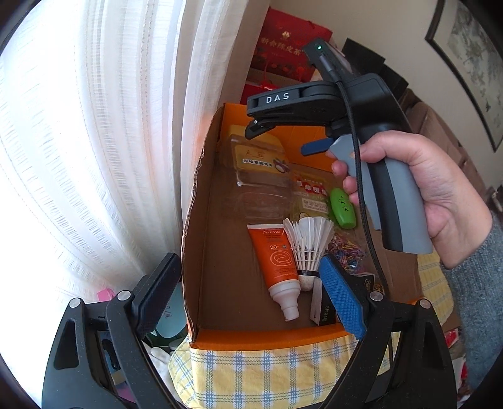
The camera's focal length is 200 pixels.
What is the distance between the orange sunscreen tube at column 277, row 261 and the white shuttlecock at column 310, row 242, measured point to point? 4.2 centimetres
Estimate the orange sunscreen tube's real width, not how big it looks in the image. 3.8 centimetres
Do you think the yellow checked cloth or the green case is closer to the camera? the yellow checked cloth
